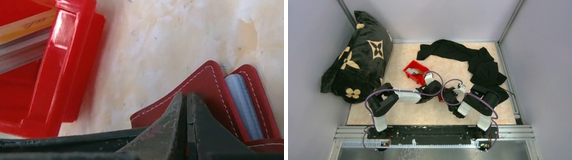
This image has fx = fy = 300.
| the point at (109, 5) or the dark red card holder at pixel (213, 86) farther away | the point at (109, 5) |
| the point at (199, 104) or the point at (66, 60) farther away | the point at (66, 60) |
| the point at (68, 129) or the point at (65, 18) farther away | the point at (68, 129) |
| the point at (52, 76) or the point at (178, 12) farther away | the point at (52, 76) |
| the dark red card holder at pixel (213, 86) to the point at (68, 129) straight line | 8 in |
